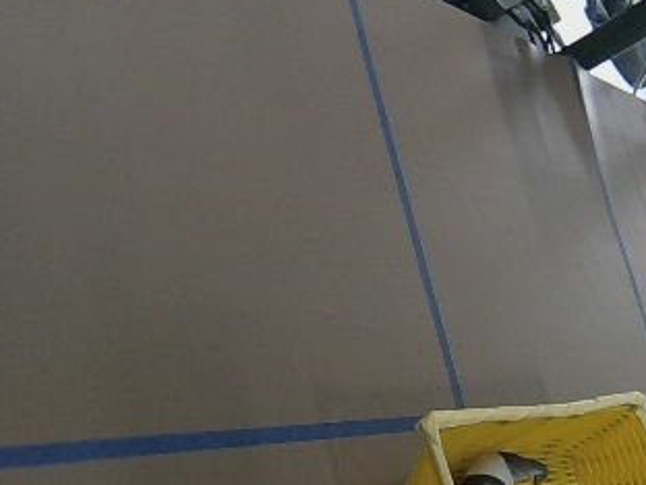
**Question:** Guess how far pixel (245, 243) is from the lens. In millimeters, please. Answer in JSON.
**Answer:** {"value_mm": 594}

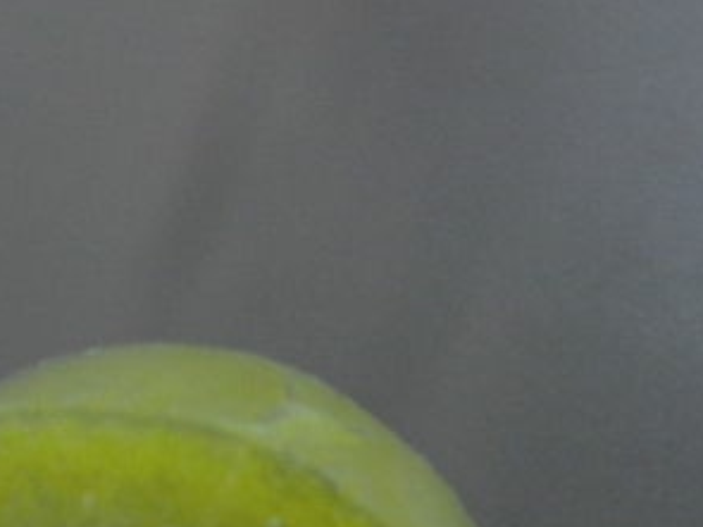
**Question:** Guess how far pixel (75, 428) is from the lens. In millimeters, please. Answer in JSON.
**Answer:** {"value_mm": 103}

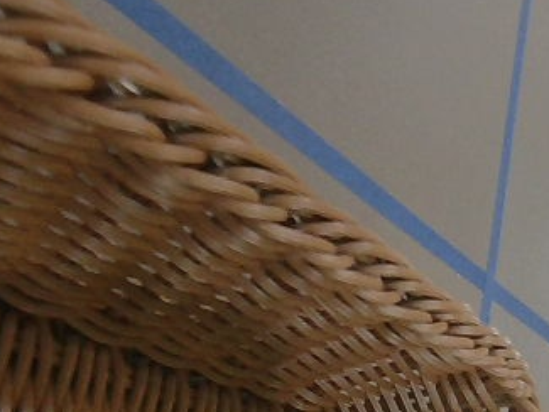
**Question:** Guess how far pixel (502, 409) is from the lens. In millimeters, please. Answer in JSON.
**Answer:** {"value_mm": 245}

